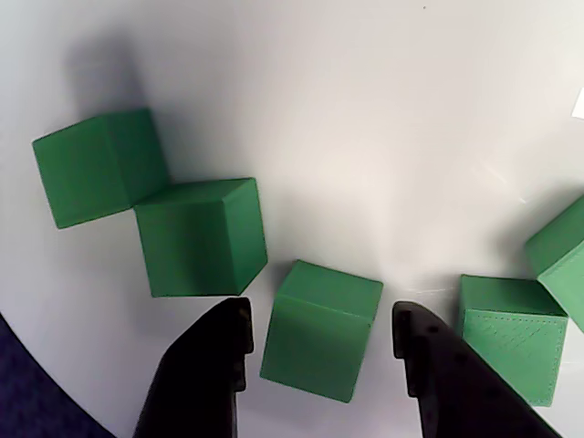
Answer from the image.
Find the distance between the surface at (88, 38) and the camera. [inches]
around 4.4 in
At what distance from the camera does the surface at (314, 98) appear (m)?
around 0.106 m
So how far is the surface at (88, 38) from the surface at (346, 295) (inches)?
around 3.7 in
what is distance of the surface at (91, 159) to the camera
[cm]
around 9.6 cm
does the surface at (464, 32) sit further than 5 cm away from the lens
yes
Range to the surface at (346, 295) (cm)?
around 10.7 cm
